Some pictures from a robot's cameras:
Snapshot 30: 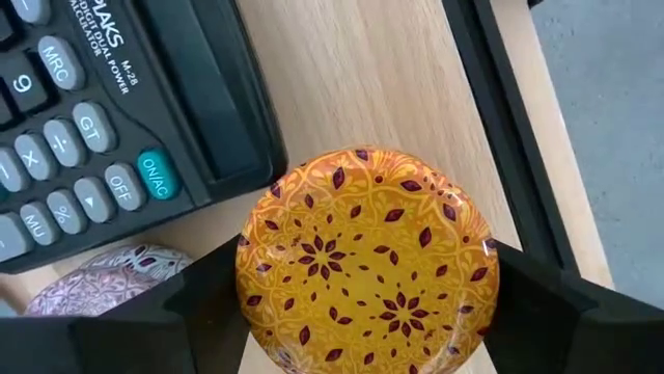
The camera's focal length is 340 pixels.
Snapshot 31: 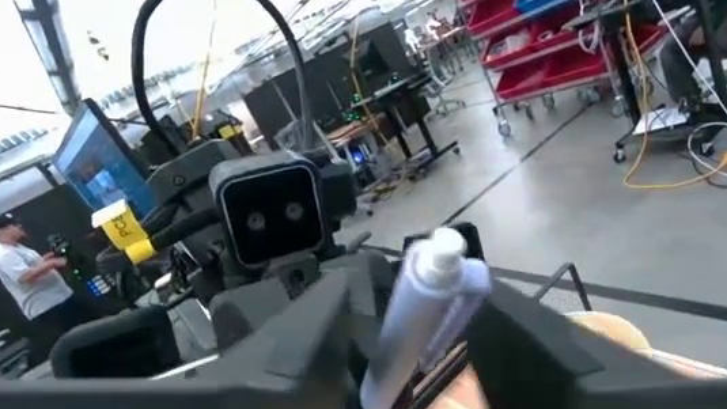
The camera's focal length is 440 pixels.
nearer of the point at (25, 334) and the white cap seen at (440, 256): the white cap seen at (440, 256)
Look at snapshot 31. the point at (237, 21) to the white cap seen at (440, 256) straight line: 5703 millimetres
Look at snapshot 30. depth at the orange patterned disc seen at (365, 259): 73 millimetres
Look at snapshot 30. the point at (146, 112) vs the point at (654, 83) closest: the point at (146, 112)
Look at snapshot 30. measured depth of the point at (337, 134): 136 millimetres
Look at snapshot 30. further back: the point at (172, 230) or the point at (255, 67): the point at (172, 230)
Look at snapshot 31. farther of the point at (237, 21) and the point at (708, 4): the point at (237, 21)
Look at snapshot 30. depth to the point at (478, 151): 139 millimetres
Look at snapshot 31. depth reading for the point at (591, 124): 3939 millimetres
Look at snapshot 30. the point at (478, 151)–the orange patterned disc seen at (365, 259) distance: 90 millimetres
